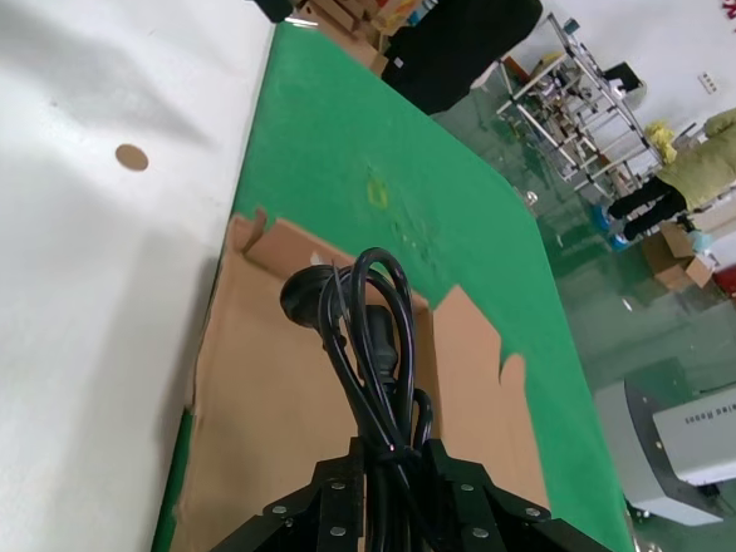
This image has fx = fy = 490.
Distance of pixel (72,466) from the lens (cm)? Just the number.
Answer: 26.5
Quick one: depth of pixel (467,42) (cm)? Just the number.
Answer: 213.6
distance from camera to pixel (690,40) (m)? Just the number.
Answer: 4.620
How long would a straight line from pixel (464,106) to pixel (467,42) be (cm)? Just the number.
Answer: 180.1
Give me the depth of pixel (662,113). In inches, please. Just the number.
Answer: 200.0
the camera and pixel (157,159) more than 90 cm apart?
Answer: No.
